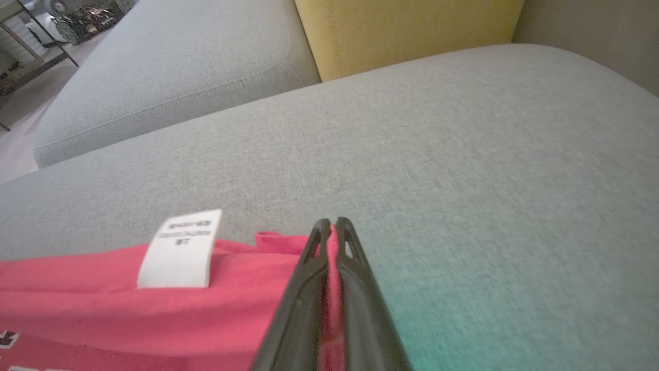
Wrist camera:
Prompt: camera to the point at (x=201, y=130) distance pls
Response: Roughly 27.0 centimeters.

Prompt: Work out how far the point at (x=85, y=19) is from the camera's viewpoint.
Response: Roughly 213.8 centimeters.

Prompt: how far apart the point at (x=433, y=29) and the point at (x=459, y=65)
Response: Roughly 12.0 centimeters.

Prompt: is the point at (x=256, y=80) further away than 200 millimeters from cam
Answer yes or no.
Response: Yes.

